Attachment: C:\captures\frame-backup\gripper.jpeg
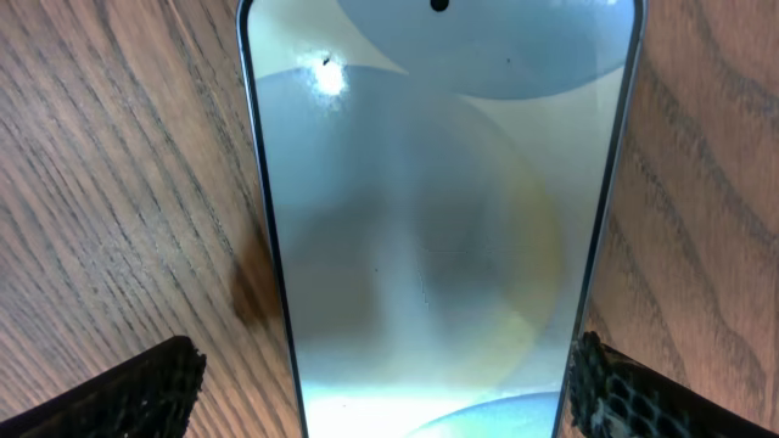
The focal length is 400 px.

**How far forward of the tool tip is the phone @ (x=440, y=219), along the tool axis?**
0.2 inches.

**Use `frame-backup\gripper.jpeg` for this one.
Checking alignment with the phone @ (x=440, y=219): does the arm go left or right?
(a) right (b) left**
a

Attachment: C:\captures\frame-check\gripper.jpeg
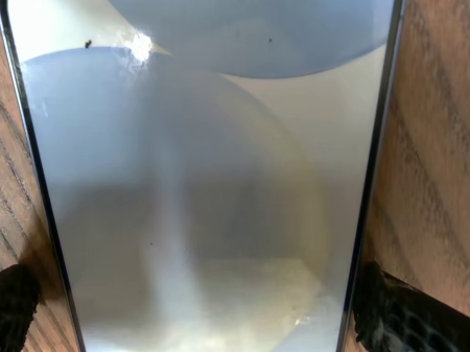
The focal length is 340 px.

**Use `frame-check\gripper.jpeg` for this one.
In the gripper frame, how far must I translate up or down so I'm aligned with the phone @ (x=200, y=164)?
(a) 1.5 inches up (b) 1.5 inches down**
a

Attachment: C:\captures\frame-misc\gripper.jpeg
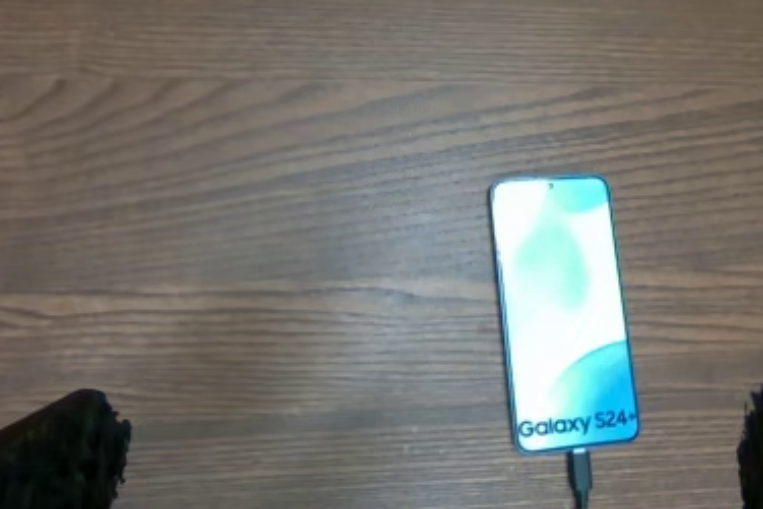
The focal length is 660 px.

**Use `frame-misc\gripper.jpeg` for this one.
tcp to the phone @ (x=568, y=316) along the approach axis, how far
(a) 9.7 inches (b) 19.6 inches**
a

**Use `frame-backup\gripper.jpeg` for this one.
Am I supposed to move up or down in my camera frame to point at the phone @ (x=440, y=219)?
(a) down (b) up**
b

